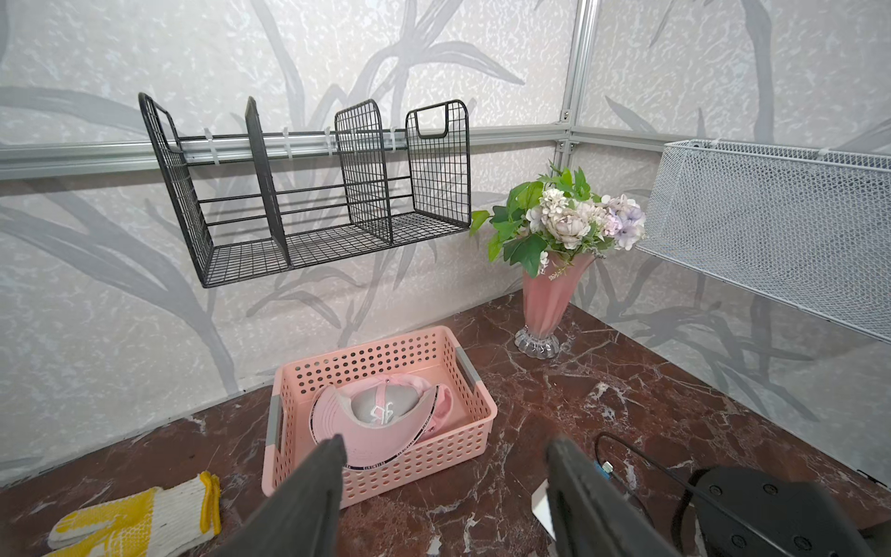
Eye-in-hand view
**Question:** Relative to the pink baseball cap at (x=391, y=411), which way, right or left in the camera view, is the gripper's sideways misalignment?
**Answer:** right

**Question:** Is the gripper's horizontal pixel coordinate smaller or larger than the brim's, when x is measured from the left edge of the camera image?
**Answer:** larger

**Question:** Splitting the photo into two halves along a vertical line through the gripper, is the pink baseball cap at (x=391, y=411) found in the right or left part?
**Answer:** left

